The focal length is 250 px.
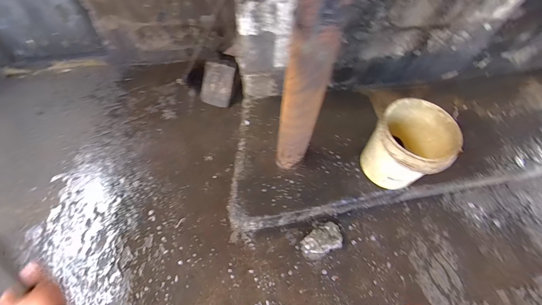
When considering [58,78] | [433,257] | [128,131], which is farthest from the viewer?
[58,78]

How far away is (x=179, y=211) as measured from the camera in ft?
4.541

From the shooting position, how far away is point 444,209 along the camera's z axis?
1.485 metres

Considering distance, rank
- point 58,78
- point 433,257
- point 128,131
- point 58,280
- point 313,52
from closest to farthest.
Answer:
point 313,52 → point 58,280 → point 433,257 → point 128,131 → point 58,78

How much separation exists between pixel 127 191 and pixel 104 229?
0.220 meters

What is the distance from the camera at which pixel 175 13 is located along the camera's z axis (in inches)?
65.30

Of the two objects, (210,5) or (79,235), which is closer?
(79,235)

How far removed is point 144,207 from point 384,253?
4.356 feet

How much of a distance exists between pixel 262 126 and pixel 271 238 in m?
0.636

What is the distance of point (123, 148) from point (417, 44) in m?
1.861

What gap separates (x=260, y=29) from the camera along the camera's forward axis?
1.168 metres

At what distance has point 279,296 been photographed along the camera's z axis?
1.225m

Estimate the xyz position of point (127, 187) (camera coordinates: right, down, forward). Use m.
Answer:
(-0.813, 0.199, 1.430)

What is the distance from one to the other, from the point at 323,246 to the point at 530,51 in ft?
6.550

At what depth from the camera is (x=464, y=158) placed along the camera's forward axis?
1.451 metres

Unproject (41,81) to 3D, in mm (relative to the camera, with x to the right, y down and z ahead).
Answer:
(-1645, -506, 1810)

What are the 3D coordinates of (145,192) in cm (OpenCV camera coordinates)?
(-70.7, 22.7, 142.2)

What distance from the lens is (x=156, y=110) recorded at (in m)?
1.701

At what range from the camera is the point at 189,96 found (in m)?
1.786

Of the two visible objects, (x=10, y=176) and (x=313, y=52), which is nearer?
(x=313, y=52)

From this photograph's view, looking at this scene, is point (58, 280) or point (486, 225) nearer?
point (58, 280)

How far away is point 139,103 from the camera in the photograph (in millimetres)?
1726

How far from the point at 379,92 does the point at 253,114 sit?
0.871 m
